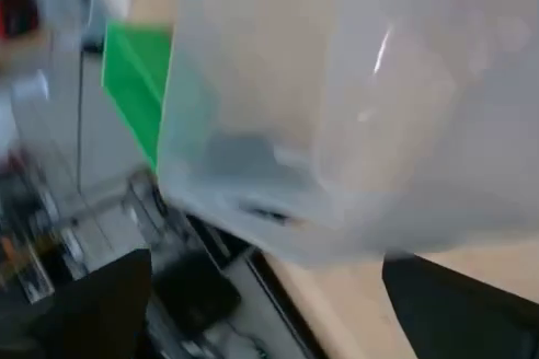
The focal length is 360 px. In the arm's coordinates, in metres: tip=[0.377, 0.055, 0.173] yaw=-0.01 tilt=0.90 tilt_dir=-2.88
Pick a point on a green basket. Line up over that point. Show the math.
Green basket: at (137, 43)
Where the gripper would land: (496, 126)
Gap right in the picture ≈ -0.346 m
Gap up in the picture ≈ 0.013 m
Picture right, in the arm's axes = (cos(yaw), sin(yaw)) = (cos(-0.01), sin(-0.01)) = (1.000, -0.010)
Picture up, in the arm's axes = (-sin(yaw), cos(yaw)) = (0.010, 1.000)
Move = gap right × picture right + gap up × picture up = -0.346 × (1.000, -0.010) + 0.013 × (0.010, 1.000) = (-0.346, 0.016) m
Target = tip + move = (0.377, 0.055) + (-0.346, 0.016) = (0.031, 0.071) m
Length of the move = √((-0.346)² + 0.016²) = 0.346 m
Lined up to begin with (within 0.02 m)? 0.346 ≥ 0.02, so no
